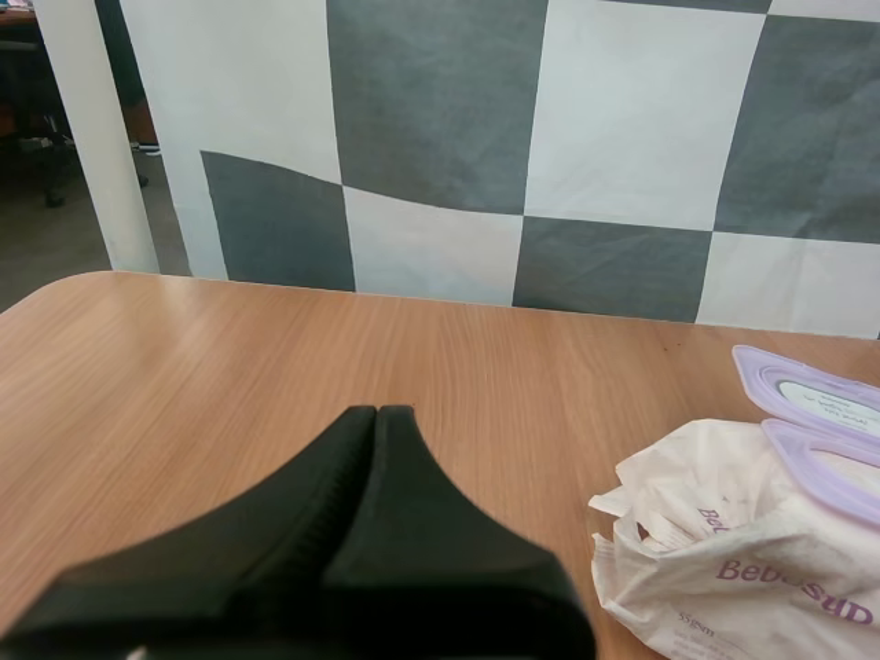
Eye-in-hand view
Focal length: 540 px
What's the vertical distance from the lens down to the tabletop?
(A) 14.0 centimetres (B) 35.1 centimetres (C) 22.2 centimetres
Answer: (C)
